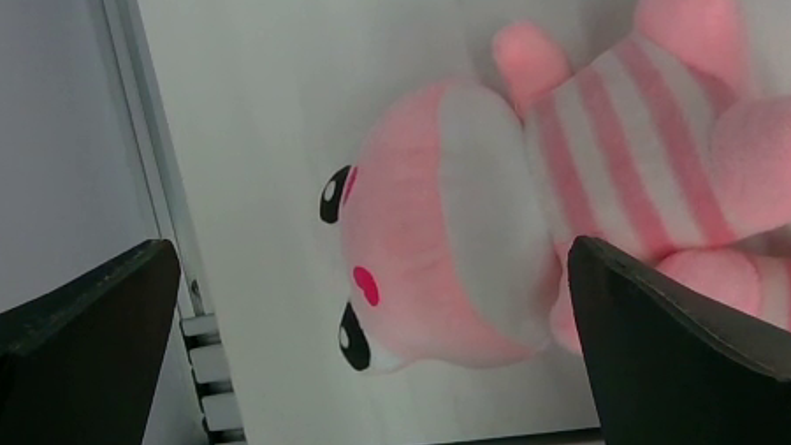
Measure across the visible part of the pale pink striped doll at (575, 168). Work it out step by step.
Actual size ≈ 16.4 cm
Endpoints: (350, 301), (745, 68)
Size in pixels = √((745 − 350)² + (301 − 68)²) = 459 px
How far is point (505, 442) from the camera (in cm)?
32.3
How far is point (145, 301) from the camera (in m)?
0.129
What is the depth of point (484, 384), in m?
0.325
